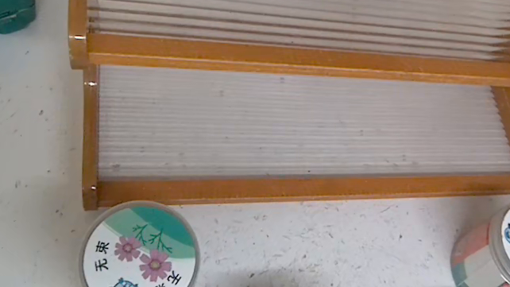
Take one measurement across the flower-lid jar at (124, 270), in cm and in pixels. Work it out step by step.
Actual size ≈ 7.7 cm
Edges: (81, 268), (196, 274)
Apparent size = √((196 − 81)² + (274 − 268)²) = 115 px
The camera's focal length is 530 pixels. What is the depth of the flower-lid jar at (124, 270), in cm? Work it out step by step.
Distance = focal length × actual size ÷ apparent size = 530 × 7.7 ÷ 115 = 35.5 cm
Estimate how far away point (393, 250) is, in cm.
54.1
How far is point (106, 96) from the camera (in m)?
0.513
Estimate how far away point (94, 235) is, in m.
0.373
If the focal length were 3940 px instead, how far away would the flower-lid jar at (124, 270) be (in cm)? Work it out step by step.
Distance = focal length × actual size ÷ apparent size = 3940 × 7.7 ÷ 115 = 263.8 cm
